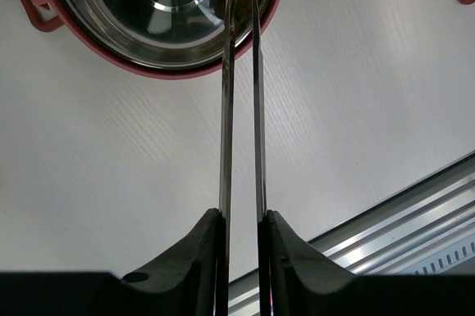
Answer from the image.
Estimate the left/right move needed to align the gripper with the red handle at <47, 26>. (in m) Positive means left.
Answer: +0.148
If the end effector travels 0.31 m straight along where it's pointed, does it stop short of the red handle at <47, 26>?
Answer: No.
